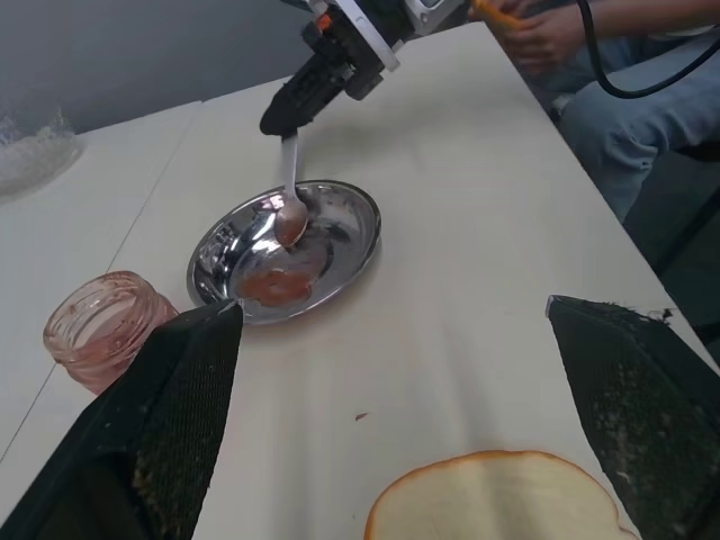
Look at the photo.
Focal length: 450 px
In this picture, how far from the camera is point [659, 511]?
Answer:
roughly 6.6 centimetres
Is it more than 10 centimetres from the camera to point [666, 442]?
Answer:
no
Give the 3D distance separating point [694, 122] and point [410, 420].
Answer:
roughly 82.7 centimetres
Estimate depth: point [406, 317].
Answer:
roughly 26.3 centimetres
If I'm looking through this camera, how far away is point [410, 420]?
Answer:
roughly 21.8 centimetres
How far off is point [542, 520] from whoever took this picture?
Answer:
roughly 16.7 centimetres
